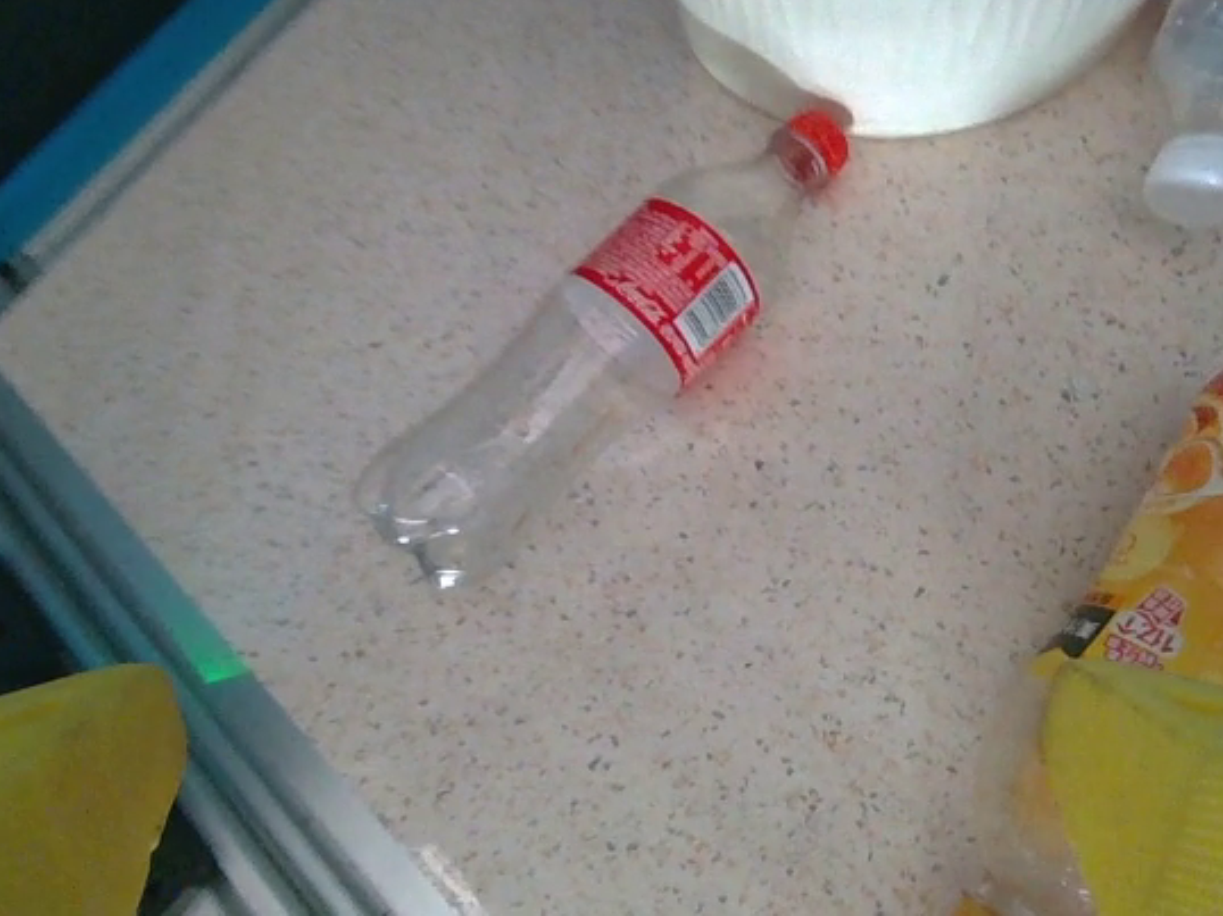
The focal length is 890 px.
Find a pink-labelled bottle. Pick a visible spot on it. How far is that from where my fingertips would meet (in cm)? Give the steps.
Where the fingertips would meet: at (607, 710), depth ≈ 9.3 cm
Pink-labelled bottle: at (644, 314), depth ≈ 31.8 cm
Ahead = object depth - fingertip depth = 31.8 - 9.3 = 22.5 cm
Right of the fingertips ≈ 1.6 cm
Down from the fingertips ≈ -5.8 cm
Total distance = √(ahead² + right² + down²) = √(22.5² + 1.6² + (-5.8)²) = 23.3 cm
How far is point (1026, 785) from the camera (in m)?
0.277
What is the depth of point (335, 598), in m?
0.364
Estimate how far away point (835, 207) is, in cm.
37.9
